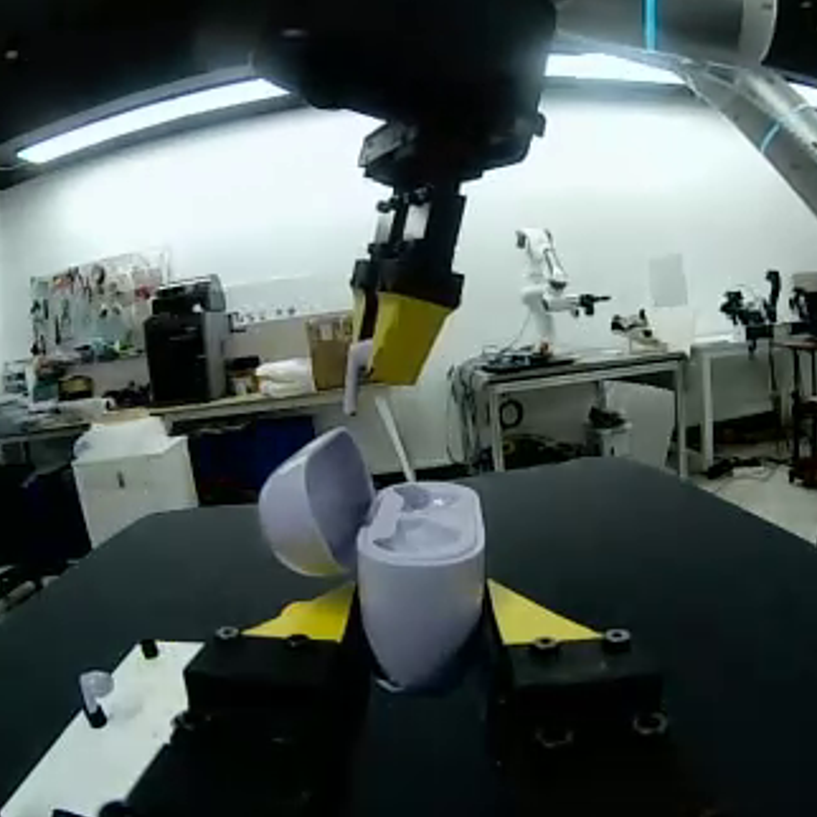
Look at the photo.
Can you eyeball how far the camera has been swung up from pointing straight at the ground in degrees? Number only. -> 82
